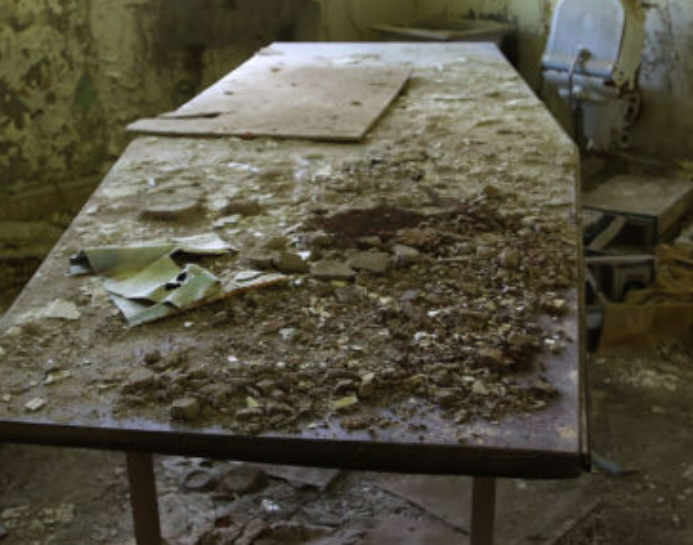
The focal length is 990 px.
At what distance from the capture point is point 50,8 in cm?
424

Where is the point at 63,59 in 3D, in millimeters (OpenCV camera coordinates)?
(-1272, -956, 4343)

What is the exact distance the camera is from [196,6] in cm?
466

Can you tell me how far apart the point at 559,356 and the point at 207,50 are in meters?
3.54

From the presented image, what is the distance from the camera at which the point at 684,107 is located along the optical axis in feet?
13.8

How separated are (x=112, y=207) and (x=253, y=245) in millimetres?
425

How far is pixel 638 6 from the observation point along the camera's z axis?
3892mm

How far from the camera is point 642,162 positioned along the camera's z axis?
4386 mm

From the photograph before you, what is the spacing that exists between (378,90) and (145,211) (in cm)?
116

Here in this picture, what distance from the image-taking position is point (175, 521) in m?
2.45

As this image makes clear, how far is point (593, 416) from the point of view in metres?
2.89

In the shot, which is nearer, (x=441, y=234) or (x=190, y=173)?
(x=441, y=234)

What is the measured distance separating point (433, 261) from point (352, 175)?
52cm

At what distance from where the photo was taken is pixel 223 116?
9.39 feet

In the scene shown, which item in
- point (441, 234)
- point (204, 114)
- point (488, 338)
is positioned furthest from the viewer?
point (204, 114)

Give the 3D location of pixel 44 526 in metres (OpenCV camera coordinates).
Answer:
(-0.75, 0.63, 2.47)

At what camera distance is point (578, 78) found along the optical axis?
157 inches

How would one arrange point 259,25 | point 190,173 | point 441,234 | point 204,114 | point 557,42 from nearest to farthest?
point 441,234
point 190,173
point 204,114
point 557,42
point 259,25

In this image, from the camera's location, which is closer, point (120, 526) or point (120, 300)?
point (120, 300)

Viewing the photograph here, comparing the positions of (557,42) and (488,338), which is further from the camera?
(557,42)

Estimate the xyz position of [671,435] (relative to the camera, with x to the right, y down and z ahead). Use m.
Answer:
(0.88, 0.44, 2.82)

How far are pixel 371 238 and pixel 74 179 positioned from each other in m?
2.89

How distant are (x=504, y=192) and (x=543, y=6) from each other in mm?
2704
